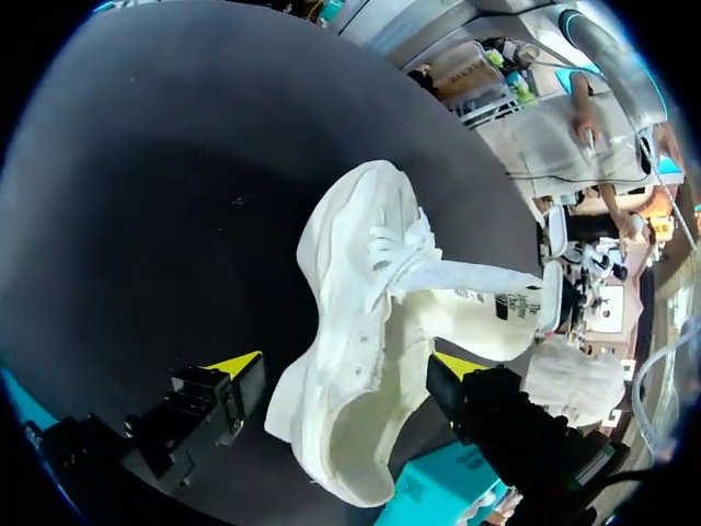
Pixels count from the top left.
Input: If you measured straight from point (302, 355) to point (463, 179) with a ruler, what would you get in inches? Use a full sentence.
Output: The actual distance between point (302, 355) and point (463, 179) is close to 14.6 inches.
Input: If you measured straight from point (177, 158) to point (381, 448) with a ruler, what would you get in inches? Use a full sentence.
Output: The actual distance between point (177, 158) and point (381, 448) is close to 11.7 inches.
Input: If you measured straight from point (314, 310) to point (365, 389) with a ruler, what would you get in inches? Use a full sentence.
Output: The actual distance between point (314, 310) and point (365, 389) is close to 4.5 inches.
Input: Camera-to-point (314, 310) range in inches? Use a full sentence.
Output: Point (314, 310) lies at roughly 8.2 inches from the camera.
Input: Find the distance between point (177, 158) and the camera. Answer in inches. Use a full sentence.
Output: From the lens, point (177, 158) is about 5.7 inches away.
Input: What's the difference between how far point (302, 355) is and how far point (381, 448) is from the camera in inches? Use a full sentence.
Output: The depth gap between point (381, 448) and the farther point (302, 355) is 2.0 inches.
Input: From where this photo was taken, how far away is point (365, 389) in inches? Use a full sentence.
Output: The depth at point (365, 389) is 4.1 inches.
